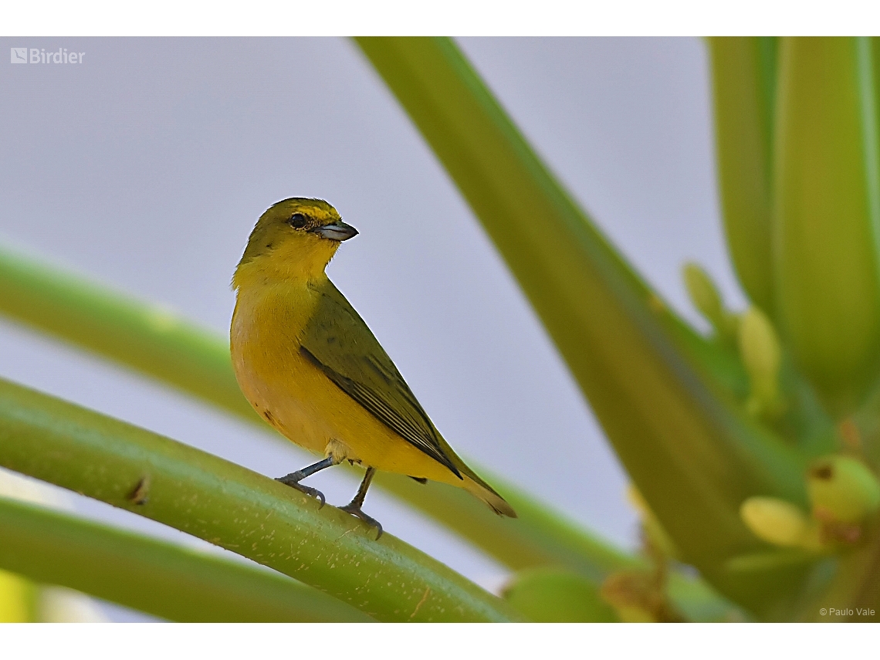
The camera's distance to the spot at [159, 340] is greater than its distance to the yellow bird near [327, 360] by 6.8 cm.
Looking through the camera, the diagonal green stem near [599, 319] is about 41.7 cm away.
Along the camera's viewing axis, the spot at [169, 340] is 44.6 cm out.
